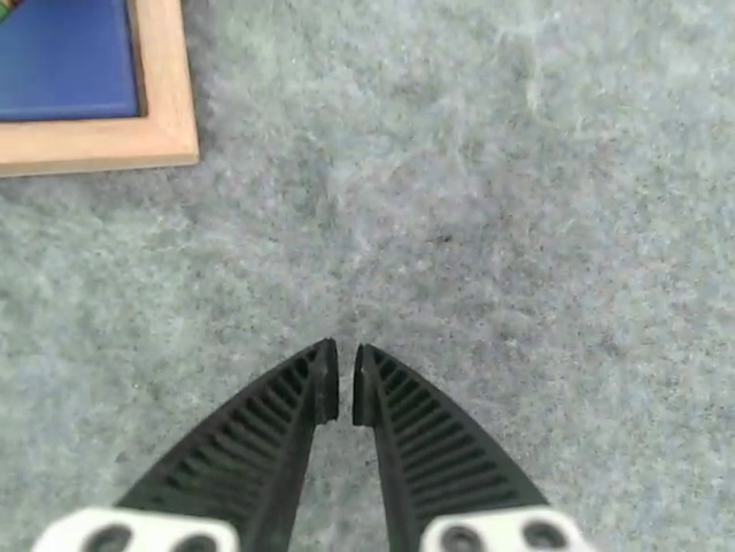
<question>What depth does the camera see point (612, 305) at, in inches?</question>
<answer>6.6 in</answer>
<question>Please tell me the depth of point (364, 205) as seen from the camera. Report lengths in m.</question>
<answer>0.148 m</answer>
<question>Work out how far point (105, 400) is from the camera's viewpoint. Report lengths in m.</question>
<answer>0.127 m</answer>
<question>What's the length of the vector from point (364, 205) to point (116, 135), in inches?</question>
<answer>2.5 in</answer>
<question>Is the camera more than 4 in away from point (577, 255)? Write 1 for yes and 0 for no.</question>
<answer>1</answer>
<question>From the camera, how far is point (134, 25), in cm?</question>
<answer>12.9 cm</answer>
